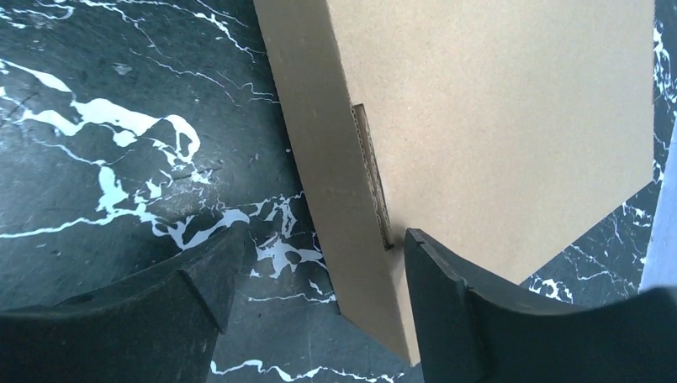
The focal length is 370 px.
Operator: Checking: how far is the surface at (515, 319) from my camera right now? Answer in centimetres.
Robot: Approx. 5.7 cm
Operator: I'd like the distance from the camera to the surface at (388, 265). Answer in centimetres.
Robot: Approx. 15.0 cm
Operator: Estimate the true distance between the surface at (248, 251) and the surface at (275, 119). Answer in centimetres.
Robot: Approx. 7.1 cm
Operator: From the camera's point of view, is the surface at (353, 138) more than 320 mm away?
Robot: No
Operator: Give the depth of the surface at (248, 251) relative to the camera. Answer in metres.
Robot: Approx. 0.188 m
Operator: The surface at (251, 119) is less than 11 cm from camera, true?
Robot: No
